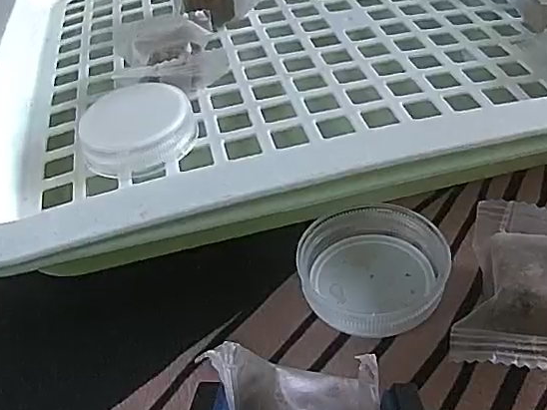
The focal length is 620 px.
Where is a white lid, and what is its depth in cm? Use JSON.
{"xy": [134, 130], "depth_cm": 18.8}
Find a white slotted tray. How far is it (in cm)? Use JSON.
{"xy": [383, 76], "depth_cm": 22.1}
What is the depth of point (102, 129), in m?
0.189
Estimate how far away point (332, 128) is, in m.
0.200
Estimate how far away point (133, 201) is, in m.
0.145
